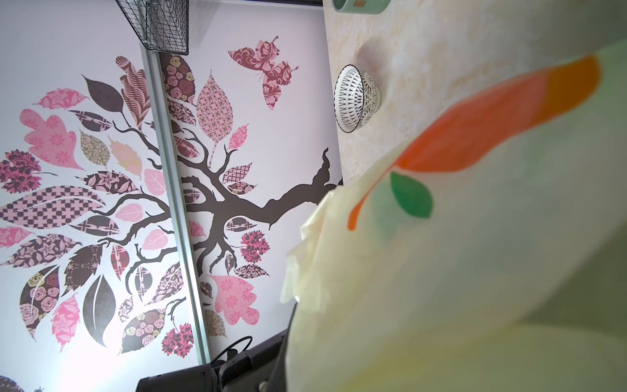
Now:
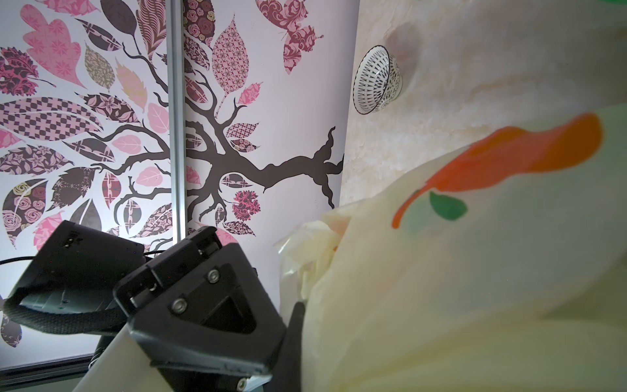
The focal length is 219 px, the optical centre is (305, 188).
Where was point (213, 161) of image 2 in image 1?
[214, 210]
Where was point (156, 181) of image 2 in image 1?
[162, 243]
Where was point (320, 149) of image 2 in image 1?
[317, 173]
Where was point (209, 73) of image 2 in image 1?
[197, 128]
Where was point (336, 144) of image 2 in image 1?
[332, 165]
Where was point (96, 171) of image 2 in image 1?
[103, 246]
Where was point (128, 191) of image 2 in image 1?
[137, 259]
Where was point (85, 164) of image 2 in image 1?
[92, 242]
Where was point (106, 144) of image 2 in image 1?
[109, 218]
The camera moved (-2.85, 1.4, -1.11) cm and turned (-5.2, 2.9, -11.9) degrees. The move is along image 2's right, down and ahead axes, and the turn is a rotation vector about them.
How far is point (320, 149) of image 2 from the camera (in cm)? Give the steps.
In image 1: (317, 173)
Lens distortion: small
With the camera's turn undone = (317, 173) rotated by (5.2, -2.9, 11.9) degrees = (311, 155)
Shift in x = 311 − 320 = -9 px, too small to triangulate
Depth ≈ 67.3 cm
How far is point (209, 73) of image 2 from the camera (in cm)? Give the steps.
In image 1: (197, 128)
Lens distortion: small, but non-square pixels can throw off triangulation
Depth ≈ 54.4 cm
